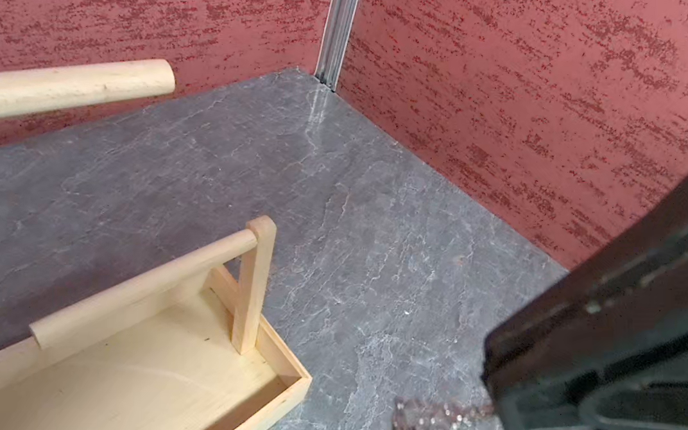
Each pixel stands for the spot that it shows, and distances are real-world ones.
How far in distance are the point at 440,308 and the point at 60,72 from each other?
1.387 feet

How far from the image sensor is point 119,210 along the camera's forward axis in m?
0.50

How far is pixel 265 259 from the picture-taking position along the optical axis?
34.6 cm

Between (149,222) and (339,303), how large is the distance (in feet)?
0.72

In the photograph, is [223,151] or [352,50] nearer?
[223,151]

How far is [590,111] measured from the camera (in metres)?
0.59

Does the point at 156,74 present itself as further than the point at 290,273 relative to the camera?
No

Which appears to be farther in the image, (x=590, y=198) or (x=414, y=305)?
(x=590, y=198)

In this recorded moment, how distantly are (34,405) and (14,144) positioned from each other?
11.69 inches

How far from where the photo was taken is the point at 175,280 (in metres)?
0.29

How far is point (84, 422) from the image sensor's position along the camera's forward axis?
353 mm

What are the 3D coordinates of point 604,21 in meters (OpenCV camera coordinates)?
(0.350, -0.243, 0.539)

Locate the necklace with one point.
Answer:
[441,412]

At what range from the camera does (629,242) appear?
0.07 m

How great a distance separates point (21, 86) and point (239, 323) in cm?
23.7

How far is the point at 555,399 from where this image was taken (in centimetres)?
6.7

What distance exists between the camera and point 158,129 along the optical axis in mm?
604

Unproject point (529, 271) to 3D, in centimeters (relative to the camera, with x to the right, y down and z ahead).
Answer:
(27.7, 7.9, 60.9)
